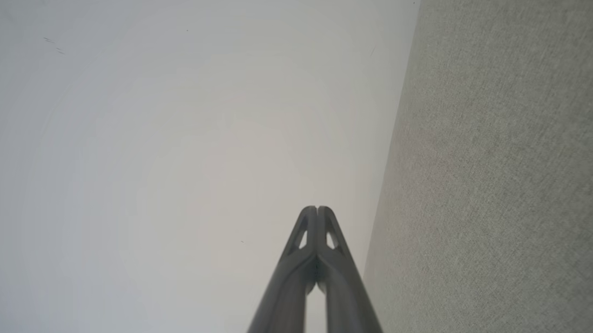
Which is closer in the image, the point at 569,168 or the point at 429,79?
the point at 569,168

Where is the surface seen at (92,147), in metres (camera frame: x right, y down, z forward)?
(-0.397, -0.037, 0.539)

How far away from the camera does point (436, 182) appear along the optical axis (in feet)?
0.79

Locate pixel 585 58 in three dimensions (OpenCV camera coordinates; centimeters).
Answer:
(13.2, -5.0, 10.8)

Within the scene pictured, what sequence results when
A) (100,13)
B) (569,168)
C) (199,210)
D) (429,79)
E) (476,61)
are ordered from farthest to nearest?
(199,210) > (100,13) > (429,79) > (476,61) > (569,168)

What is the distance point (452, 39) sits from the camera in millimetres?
220

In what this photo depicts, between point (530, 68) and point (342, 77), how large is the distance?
383 millimetres

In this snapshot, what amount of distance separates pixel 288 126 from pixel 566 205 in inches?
17.75

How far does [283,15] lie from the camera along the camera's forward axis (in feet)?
1.52

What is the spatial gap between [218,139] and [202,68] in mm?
135

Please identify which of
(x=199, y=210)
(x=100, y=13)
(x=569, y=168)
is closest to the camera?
(x=569, y=168)

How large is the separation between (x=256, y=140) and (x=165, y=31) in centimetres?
24.3

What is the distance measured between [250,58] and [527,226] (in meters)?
0.47

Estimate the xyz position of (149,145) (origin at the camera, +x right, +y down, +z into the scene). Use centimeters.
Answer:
(-28.9, -4.1, 54.4)

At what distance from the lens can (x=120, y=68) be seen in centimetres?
48.8

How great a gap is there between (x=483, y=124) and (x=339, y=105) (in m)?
0.36

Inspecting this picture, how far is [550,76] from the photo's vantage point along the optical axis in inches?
4.96

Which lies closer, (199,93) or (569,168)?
(569,168)

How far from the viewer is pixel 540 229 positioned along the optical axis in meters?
0.13

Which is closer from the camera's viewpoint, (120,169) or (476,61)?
(476,61)

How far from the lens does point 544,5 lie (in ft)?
0.42

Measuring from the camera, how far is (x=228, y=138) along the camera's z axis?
21.33 inches

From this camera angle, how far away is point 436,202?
24.0 centimetres
